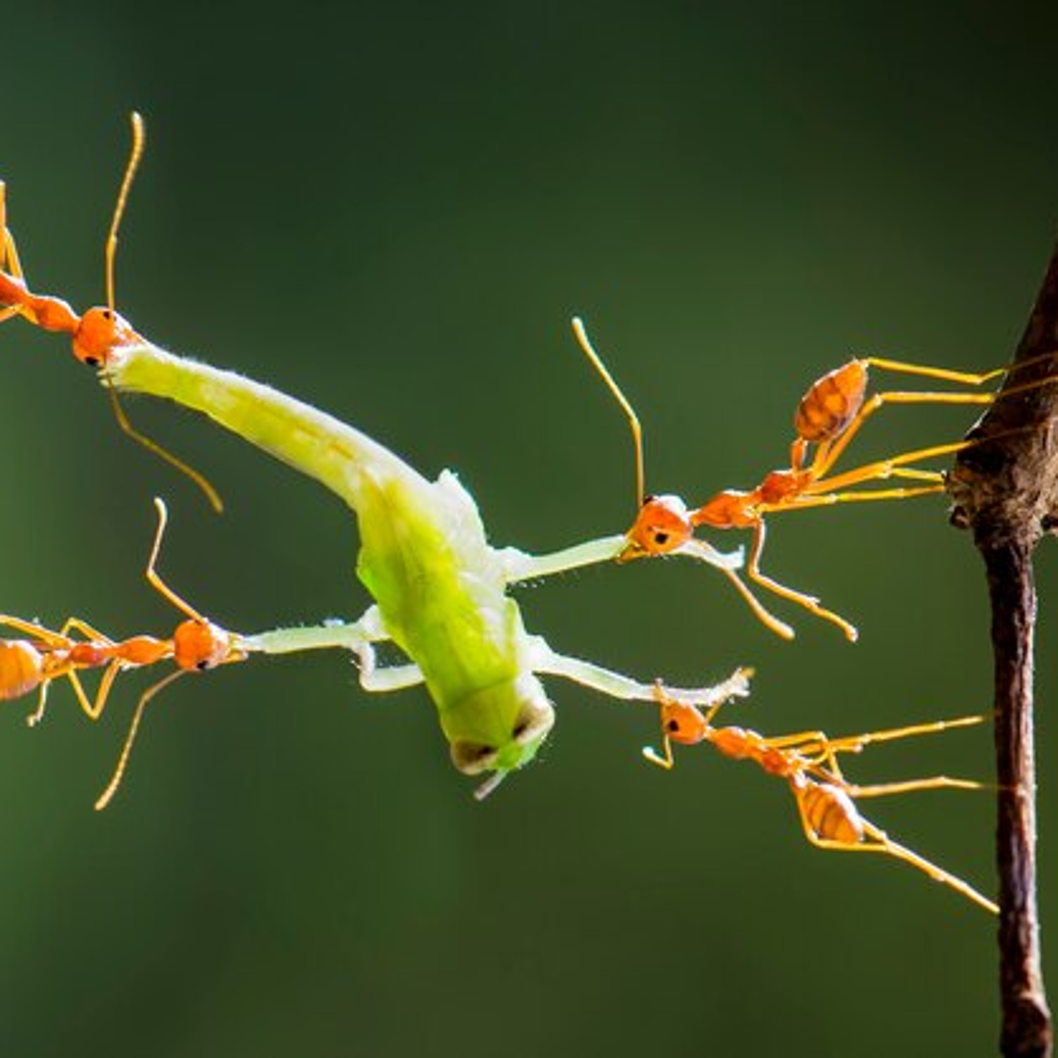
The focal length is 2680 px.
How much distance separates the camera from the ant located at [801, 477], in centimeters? 8.1 cm
